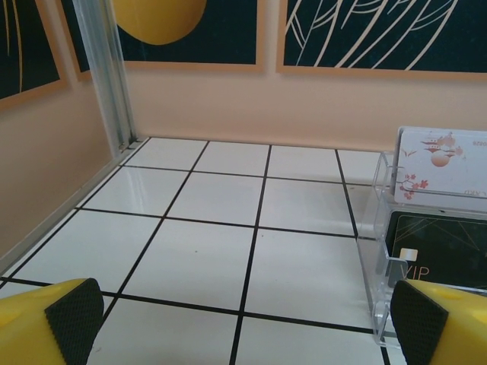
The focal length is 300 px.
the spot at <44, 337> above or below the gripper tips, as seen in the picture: below
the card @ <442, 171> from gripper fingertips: 0.200 m
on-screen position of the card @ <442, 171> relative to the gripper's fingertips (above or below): above
